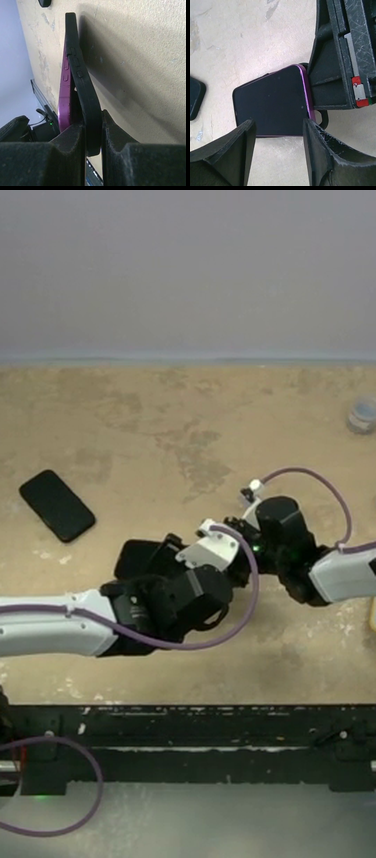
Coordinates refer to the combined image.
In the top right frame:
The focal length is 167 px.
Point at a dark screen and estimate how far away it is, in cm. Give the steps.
Location: (271, 102)
Edges: (268, 73), (273, 136)
Size in the image = sqrt((273 - 268)^2 + (136 - 73)^2) = 63 px
True size: about 7.1 cm
Depth = focal length * true size / size in the image = 167 * 7.1 / 63 = 18.8 cm
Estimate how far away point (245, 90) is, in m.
0.224
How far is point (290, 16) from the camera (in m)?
0.255
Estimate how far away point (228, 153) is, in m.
0.081
